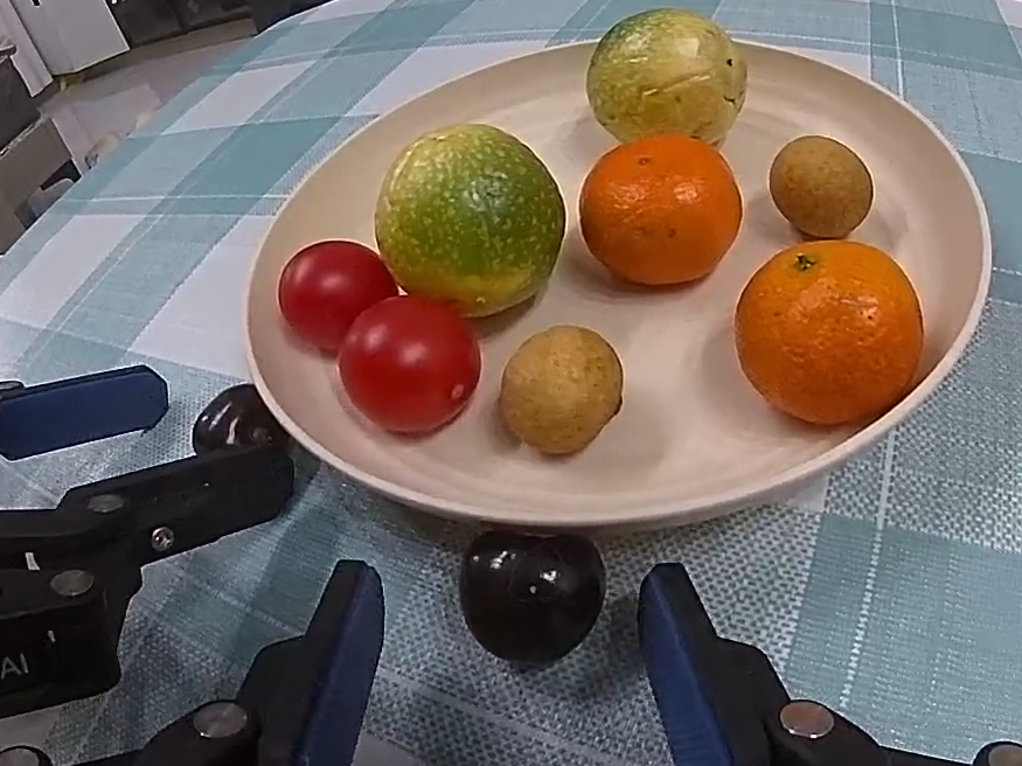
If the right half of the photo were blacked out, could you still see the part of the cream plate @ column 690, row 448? no
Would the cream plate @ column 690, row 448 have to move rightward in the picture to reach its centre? no
